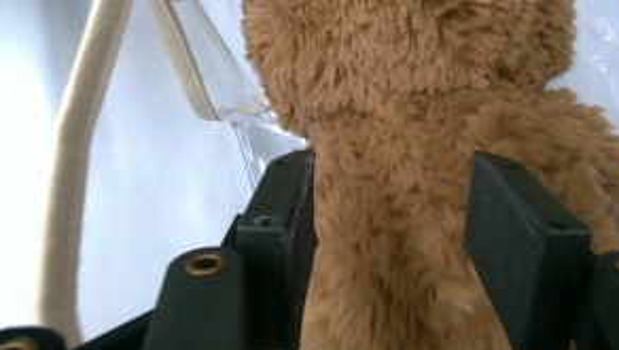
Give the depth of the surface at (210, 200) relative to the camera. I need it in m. 0.324 meters.
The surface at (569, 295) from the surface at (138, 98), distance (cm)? I'd say 34.1 centimeters.
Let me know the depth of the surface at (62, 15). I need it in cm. The surface at (62, 15) sits about 38.8 centimeters away.
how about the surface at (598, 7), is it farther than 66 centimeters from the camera no
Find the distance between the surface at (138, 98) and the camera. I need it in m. About 0.355 meters from the camera.
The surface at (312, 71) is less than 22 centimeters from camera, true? yes
